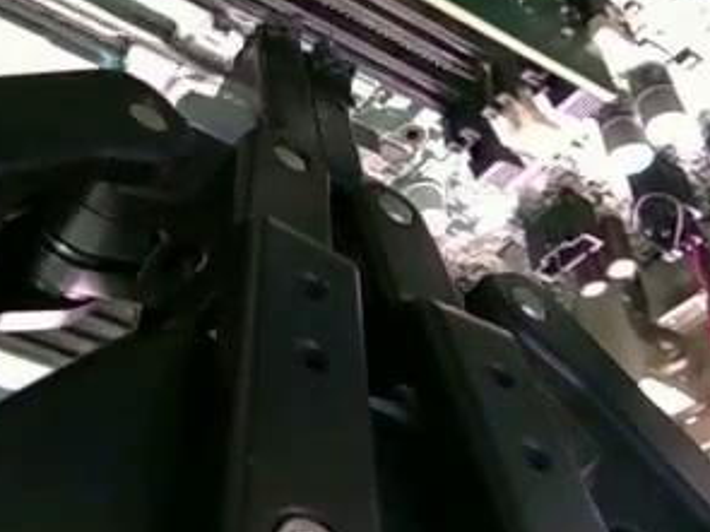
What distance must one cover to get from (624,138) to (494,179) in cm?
2.8

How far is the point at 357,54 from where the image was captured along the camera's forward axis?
0.173 meters

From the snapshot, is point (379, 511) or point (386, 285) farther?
point (386, 285)

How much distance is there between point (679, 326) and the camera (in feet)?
0.717

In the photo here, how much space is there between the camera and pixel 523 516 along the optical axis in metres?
0.079

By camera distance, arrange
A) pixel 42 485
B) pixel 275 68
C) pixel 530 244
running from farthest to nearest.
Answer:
pixel 530 244 → pixel 275 68 → pixel 42 485

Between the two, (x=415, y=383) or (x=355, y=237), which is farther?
(x=355, y=237)

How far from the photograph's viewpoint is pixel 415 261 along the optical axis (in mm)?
117

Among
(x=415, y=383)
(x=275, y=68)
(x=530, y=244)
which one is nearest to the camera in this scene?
(x=415, y=383)

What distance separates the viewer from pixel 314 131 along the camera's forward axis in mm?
133

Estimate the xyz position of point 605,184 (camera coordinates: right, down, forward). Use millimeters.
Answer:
(51, -17, 206)

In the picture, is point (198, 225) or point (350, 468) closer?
point (350, 468)

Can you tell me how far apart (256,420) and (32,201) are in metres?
0.041

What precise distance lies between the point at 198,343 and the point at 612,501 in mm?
47

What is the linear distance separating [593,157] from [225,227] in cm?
11.6

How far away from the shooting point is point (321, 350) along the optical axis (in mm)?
85

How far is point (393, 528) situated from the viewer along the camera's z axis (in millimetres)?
82

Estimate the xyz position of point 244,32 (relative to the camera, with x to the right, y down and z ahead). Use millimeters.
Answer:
(-20, -42, 168)

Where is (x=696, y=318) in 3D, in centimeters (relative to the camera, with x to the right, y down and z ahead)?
(7.1, 1.0, 21.7)

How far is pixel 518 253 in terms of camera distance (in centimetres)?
22.1

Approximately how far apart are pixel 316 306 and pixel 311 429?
0.017 metres

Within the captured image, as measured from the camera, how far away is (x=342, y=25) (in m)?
0.168

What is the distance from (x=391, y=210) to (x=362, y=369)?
0.048 m
